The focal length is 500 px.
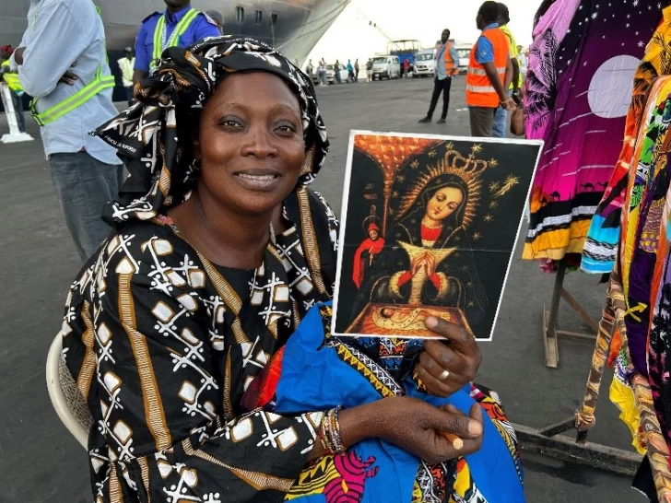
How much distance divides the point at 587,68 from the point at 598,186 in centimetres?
51

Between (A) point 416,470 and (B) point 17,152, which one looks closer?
(A) point 416,470

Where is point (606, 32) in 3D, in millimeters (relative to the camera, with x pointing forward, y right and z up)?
(1976, 1059, 857)

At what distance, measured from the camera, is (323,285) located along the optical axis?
59.1 inches

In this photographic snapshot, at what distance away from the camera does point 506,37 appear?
5289 mm

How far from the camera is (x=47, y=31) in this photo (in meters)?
2.29

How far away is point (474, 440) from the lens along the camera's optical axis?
1.08m

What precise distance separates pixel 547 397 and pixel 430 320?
1792 mm

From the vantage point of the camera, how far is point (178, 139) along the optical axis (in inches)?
47.3

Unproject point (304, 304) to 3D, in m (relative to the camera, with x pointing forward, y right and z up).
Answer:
(1.47, -0.09, -0.15)

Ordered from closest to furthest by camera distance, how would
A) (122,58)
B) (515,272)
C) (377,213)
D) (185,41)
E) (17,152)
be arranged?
(377,213), (185,41), (515,272), (17,152), (122,58)

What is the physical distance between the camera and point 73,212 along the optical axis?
2.57 m

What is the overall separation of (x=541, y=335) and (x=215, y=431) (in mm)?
2421

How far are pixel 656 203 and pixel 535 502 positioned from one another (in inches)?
53.0

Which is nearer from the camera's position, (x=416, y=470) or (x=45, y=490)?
(x=416, y=470)

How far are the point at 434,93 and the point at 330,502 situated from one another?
31.5ft

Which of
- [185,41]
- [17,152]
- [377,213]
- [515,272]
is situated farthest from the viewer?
[17,152]

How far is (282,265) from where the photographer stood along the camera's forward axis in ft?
4.48

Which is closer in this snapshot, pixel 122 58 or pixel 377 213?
pixel 377 213

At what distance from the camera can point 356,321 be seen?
1032 millimetres

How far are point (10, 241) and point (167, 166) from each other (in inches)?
159

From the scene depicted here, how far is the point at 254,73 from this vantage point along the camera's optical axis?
1.15 meters

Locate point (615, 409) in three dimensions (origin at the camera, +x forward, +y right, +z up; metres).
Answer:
(2.37, 1.31, -0.74)
